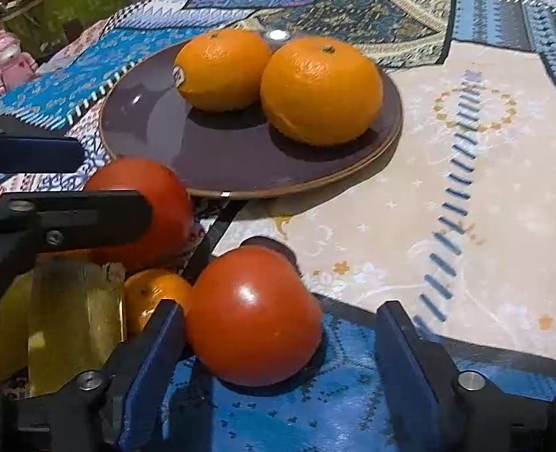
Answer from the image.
Depth reading at the dark purple plate at [146, 122]? A rough figure will do. 219 mm
Quick one: depth of point [503, 233]? A rough figure will do. 142 mm
Which is the far one, point [472, 220] or point [477, 134]? Point [477, 134]
From the camera's point of view, which is nearer: point [280, 126] or point [158, 228]? Point [158, 228]
